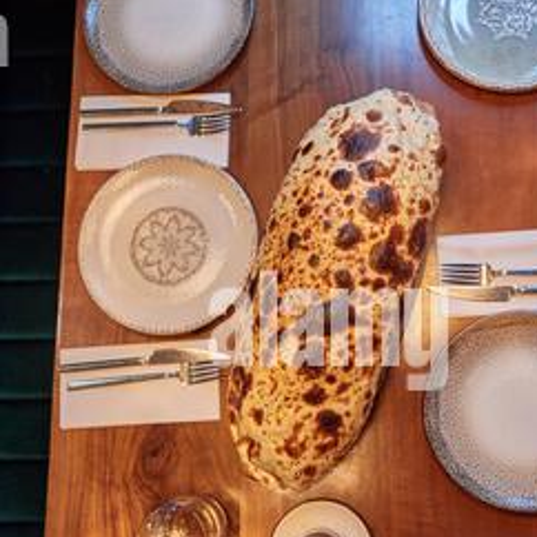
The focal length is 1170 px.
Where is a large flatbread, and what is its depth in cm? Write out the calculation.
Pixel: (331, 258)
Endpoints: (269, 484), (389, 89)
Size in pixels = √((389 − 269)² + (484 − 89)²) = 413 px
Actual size ≈ 46.6 cm
Depth = focal length × actual size / size in pixels = 1170 × 46.6 / 413 = 132.0 cm
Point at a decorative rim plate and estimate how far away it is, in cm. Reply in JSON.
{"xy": [527, 411], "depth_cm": 137.1}
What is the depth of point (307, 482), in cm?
135.2
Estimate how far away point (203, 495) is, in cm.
140.2
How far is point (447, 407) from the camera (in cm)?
137.9
